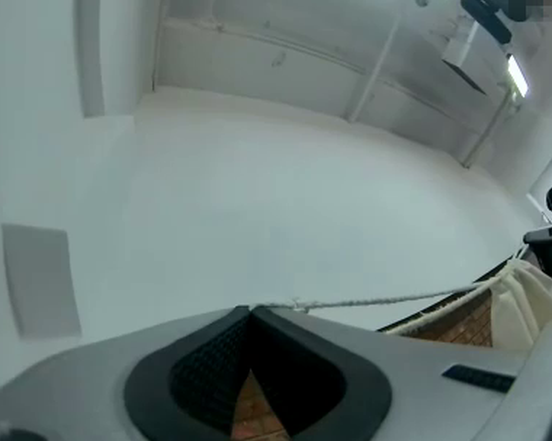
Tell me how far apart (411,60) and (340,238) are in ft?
7.424

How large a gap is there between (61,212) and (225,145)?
0.786m

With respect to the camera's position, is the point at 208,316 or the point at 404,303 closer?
the point at 208,316

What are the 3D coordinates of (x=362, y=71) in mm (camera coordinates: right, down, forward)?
(775, -1246, 1597)

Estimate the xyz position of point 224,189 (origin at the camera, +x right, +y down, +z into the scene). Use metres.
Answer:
(-0.191, -0.116, 0.791)

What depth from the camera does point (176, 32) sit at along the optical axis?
1.036 m

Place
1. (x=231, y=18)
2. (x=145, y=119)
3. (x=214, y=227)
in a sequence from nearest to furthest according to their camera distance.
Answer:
(x=214, y=227), (x=145, y=119), (x=231, y=18)

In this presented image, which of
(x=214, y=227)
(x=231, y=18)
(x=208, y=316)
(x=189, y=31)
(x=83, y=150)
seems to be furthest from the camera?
(x=231, y=18)

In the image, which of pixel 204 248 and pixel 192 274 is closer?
pixel 192 274

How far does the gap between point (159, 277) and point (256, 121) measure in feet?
3.634

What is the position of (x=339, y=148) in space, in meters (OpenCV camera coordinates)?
(0.424, -0.467, 1.390)

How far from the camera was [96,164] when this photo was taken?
414 mm

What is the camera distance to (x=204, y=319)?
9.2 centimetres

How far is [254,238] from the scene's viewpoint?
27.27 inches

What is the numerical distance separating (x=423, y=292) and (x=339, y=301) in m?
0.415

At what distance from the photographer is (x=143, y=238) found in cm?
55.2

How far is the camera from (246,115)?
129.6cm

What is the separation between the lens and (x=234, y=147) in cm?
100.1

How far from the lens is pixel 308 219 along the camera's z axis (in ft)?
2.734

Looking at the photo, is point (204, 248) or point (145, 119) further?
point (145, 119)

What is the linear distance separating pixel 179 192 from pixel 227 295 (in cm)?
39.6

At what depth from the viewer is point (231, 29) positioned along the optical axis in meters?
1.177

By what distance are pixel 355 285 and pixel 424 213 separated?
0.833 m
